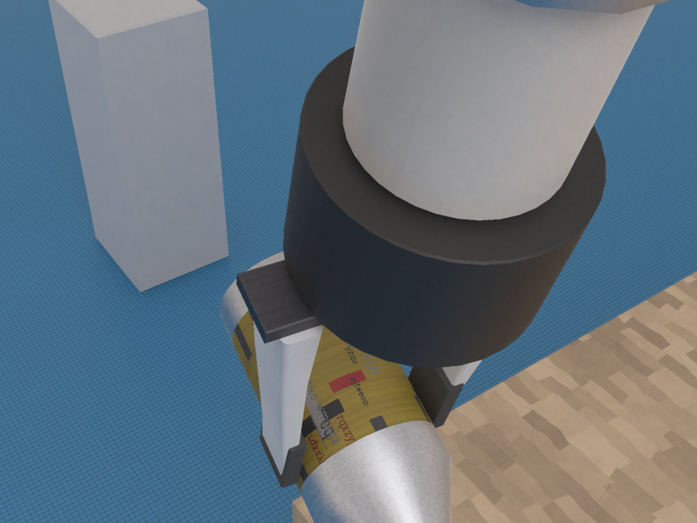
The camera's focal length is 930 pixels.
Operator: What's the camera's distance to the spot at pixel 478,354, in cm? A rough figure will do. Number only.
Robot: 25
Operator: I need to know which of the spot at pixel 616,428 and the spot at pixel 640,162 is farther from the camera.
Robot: spot at pixel 640,162
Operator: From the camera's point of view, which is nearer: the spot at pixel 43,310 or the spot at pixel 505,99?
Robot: spot at pixel 505,99
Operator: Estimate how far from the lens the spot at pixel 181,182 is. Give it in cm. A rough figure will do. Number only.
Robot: 185
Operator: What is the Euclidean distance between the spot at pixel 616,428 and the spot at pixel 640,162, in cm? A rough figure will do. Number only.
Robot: 181
